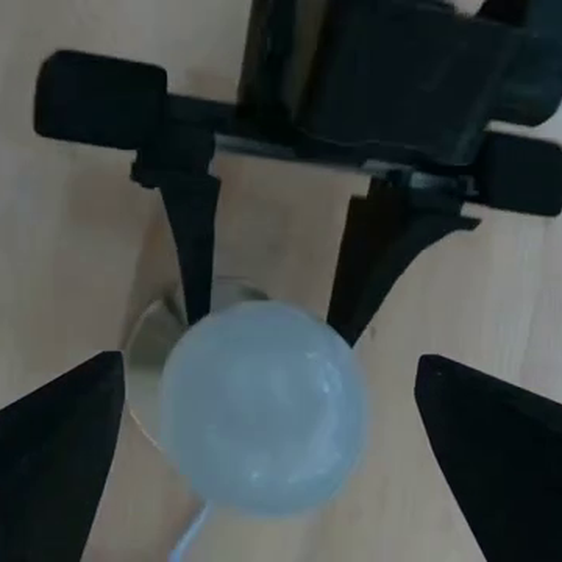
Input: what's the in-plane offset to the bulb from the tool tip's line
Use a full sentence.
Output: For the TCP to aim directly at the bulb, the required in-plane correction is 0.0 cm to the left and 2.0 cm down.
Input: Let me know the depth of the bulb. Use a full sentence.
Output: The estimated depth of the bulb from the camera is 13.1 cm.
